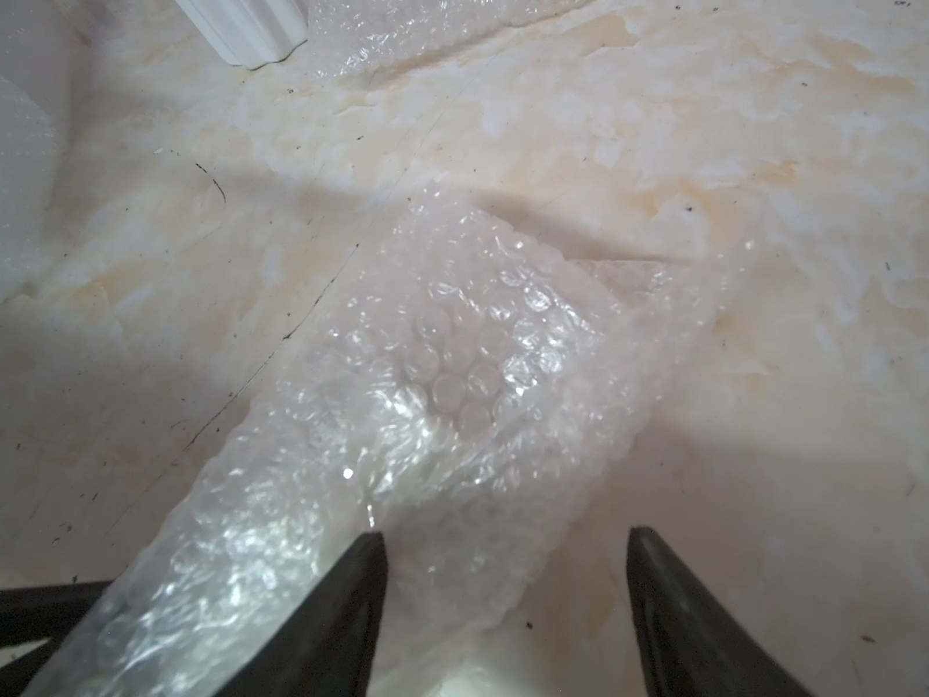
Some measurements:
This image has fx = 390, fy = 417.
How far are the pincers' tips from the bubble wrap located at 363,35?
28 cm.
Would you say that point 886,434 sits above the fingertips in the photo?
Yes.
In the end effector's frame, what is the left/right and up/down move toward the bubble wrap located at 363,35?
9 cm to the left, then 14 cm up.
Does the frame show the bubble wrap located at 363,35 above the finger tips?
Yes.
